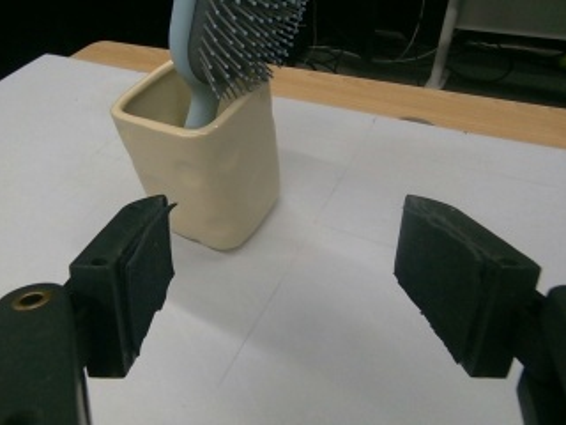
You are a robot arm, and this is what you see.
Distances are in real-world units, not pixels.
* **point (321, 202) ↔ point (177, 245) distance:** 11.6 centimeters
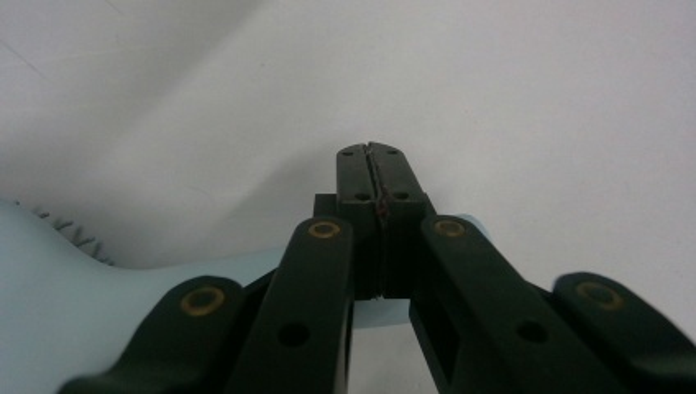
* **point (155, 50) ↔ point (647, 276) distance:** 19.7 centimeters
